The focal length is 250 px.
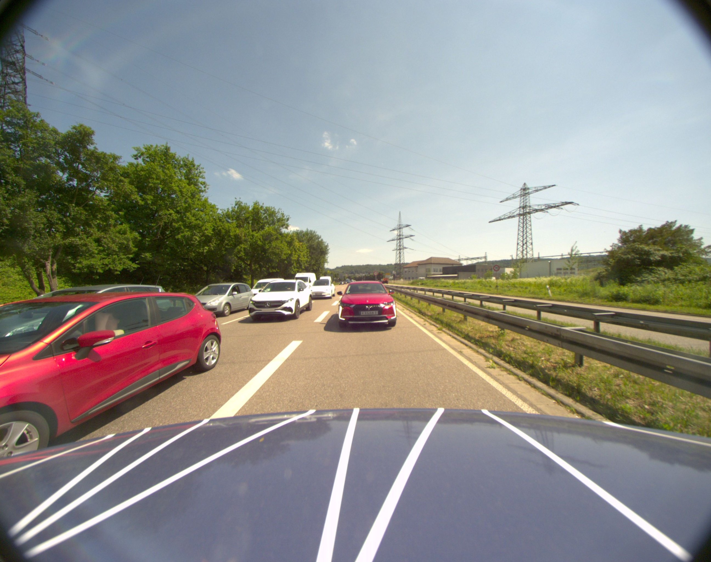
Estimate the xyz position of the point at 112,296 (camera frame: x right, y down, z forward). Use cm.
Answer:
(-653, 33, 667)

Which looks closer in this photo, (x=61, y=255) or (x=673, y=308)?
(x=61, y=255)

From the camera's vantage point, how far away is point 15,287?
15.2 meters

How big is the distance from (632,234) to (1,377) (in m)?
39.1

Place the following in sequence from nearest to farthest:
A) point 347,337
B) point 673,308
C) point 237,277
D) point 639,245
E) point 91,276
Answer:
point 347,337 → point 673,308 → point 91,276 → point 639,245 → point 237,277

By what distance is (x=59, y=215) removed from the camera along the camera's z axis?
10396 millimetres

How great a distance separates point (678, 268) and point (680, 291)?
6.93 m

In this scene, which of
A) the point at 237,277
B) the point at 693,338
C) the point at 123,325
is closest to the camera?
the point at 123,325

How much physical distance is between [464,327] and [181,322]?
22.5 feet

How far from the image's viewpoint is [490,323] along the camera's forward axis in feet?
18.0

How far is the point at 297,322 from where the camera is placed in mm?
10017

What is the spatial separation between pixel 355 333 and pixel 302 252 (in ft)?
140

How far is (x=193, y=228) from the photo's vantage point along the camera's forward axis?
82.9ft

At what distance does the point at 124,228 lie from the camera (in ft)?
65.7

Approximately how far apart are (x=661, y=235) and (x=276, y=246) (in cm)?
3794

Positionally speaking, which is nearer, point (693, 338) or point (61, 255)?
point (693, 338)

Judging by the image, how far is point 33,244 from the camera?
8935 mm

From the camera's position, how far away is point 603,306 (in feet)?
52.2

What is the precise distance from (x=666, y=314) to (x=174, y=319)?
2043 centimetres

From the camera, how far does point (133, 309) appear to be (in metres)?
3.25

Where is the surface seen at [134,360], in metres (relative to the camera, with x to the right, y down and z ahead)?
(-2.67, 0.91, 3.00)

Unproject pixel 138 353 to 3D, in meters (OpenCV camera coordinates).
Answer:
(-2.67, 0.84, 3.05)

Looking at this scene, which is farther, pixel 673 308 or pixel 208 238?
pixel 208 238
